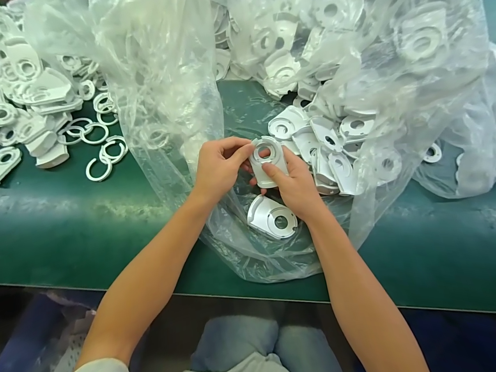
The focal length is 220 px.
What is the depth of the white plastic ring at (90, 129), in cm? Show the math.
Edge pixels: (79, 134), (109, 134)
True size ≈ 6.1 cm
Size in the image = 109 - 79 = 30 px
Distance = focal length × true size / size in the image = 220 × 6.1 / 30 = 44.7 cm
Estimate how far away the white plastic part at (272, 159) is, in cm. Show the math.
Edge pixels: (262, 136), (276, 186)
True size ≈ 8.7 cm
Size in the image = √((276 - 262)² + (186 - 136)²) = 52 px
Distance = focal length × true size / size in the image = 220 × 8.7 / 52 = 36.8 cm
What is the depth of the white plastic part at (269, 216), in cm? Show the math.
Edge pixels: (249, 207), (296, 230)
True size ≈ 8.8 cm
Size in the image = √((296 - 249)² + (230 - 207)²) = 52 px
Distance = focal length × true size / size in the image = 220 × 8.8 / 52 = 37.2 cm
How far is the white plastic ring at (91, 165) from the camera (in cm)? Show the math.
Edge pixels: (85, 169), (112, 169)
True size ≈ 5.2 cm
Size in the image = 112 - 85 = 27 px
Distance = focal length × true size / size in the image = 220 × 5.2 / 27 = 42.4 cm
